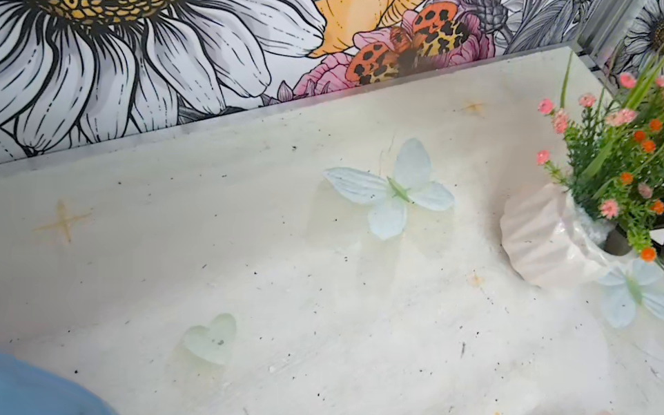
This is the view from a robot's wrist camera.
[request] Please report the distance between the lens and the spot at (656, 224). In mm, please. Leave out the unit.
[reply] 276
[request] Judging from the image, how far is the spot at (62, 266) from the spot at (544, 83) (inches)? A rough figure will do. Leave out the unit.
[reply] 20
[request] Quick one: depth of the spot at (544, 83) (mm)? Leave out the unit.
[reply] 534
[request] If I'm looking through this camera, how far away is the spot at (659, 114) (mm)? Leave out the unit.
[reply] 287
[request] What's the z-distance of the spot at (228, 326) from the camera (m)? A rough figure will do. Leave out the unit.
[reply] 0.36
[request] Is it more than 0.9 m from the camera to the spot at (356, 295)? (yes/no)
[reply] No
